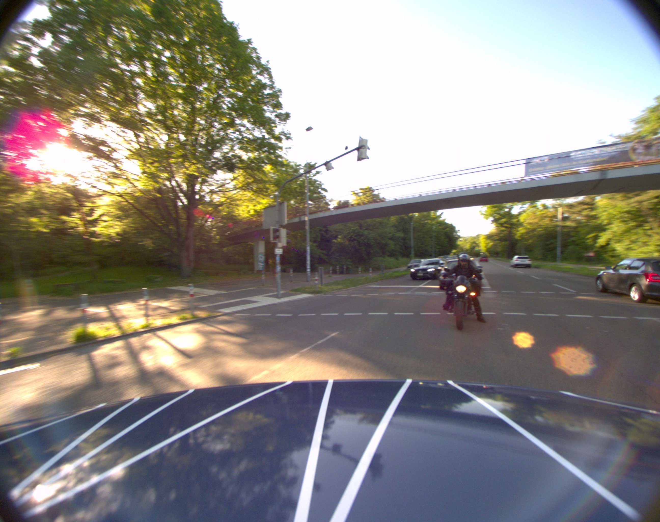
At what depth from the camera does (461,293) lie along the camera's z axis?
16.6ft

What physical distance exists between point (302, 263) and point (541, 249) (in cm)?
4323

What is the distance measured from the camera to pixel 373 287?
1377 cm

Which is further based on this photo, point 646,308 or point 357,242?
point 357,242

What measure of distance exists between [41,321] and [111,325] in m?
2.66

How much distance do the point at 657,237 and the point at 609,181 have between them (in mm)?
14556

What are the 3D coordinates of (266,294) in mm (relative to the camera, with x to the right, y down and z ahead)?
(-3248, 1543, 11594)

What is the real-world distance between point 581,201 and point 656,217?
15.4 m

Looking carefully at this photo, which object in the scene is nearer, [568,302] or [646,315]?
[646,315]

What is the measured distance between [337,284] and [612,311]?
11767 mm

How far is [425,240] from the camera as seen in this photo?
58.9m

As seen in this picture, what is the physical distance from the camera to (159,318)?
7.34 metres

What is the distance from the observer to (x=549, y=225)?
3936 centimetres

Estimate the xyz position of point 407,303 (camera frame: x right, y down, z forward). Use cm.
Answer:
(273, 142, 832)

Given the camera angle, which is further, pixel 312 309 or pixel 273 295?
pixel 273 295

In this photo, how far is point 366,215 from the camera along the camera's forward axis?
19.5 meters

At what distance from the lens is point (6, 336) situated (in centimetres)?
582

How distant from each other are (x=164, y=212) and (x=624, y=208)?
1518 inches

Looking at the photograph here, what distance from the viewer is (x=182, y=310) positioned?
825 cm

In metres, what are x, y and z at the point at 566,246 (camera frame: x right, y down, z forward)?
(36.25, -2.61, 35.66)

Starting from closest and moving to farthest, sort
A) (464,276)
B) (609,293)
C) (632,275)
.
(464,276) → (632,275) → (609,293)

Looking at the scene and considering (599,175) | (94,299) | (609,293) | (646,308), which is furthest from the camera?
(599,175)

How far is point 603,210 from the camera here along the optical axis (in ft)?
73.5
